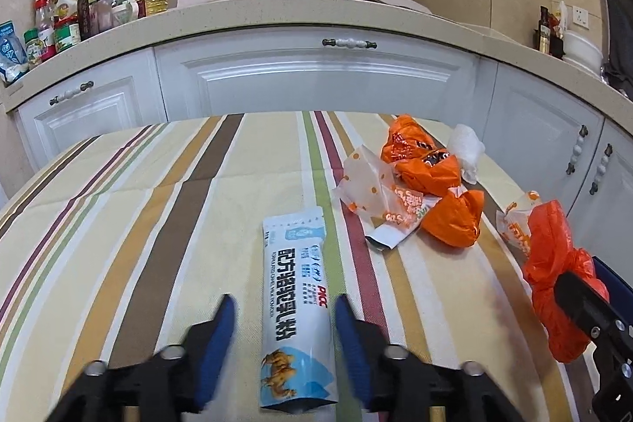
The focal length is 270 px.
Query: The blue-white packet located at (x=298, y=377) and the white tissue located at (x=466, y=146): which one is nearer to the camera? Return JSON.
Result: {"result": "blue-white packet"}
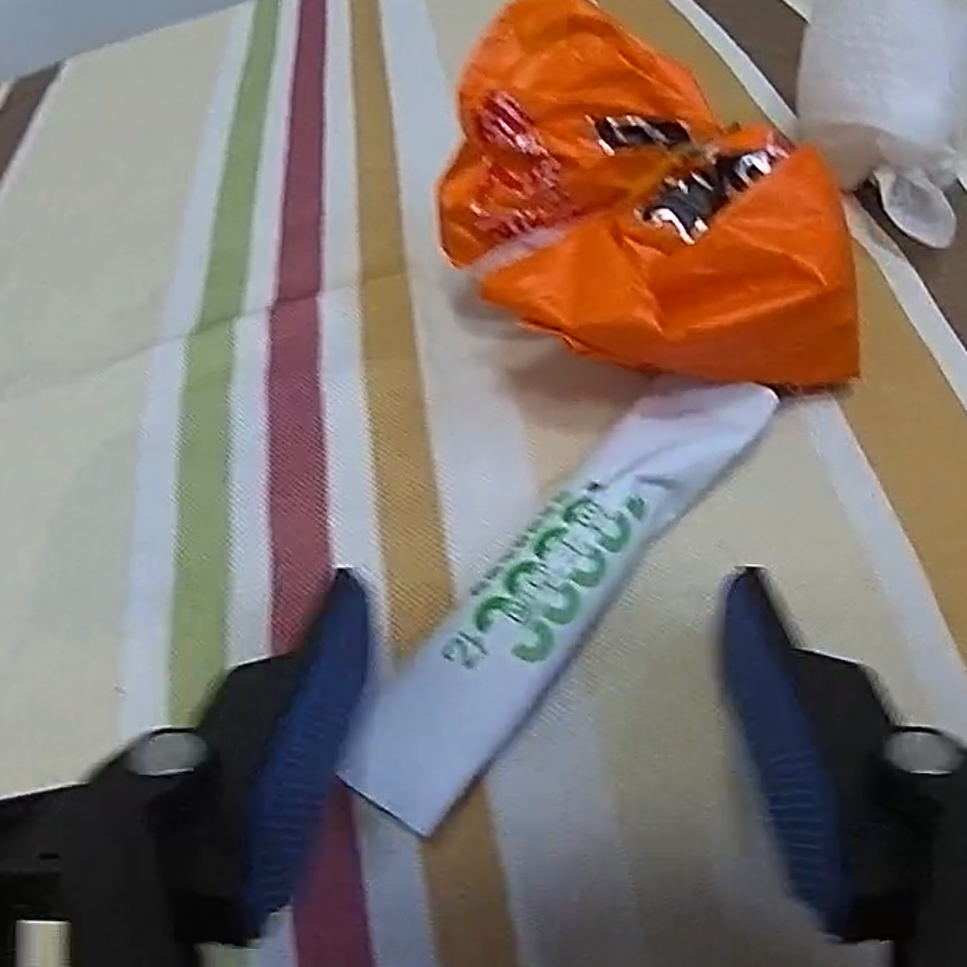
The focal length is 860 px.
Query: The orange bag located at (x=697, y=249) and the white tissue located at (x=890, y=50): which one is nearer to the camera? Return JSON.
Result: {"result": "orange bag"}
